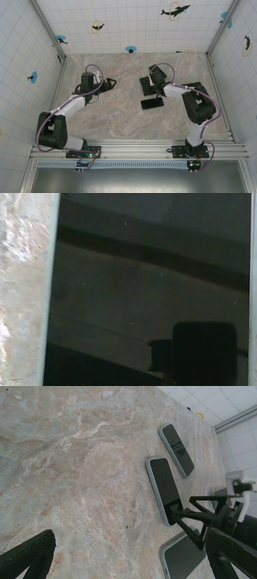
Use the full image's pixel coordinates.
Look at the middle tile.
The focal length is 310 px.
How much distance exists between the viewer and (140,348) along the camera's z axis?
0.106 m

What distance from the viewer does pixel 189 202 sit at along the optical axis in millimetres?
113

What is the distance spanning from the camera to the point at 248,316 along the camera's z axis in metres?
0.102

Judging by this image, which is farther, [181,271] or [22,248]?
[22,248]

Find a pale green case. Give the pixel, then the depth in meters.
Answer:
(149,325), 0.107 meters

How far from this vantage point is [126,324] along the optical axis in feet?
0.356

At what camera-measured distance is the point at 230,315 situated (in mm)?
102

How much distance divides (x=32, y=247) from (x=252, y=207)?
0.283 feet

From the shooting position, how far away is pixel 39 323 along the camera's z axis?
0.125m

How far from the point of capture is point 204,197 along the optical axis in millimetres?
112

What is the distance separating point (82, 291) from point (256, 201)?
2.83 inches

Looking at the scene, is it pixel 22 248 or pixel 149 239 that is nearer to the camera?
pixel 149 239

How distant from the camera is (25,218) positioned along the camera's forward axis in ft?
0.448

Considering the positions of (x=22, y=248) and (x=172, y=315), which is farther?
(x=22, y=248)

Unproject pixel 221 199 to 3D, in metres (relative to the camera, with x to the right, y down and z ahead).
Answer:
(0.033, -0.032, 0.111)

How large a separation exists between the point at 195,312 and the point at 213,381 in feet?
0.079

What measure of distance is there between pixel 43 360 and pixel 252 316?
0.075m

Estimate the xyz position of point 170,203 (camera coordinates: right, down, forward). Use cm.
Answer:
(1.5, -3.1, 11.4)
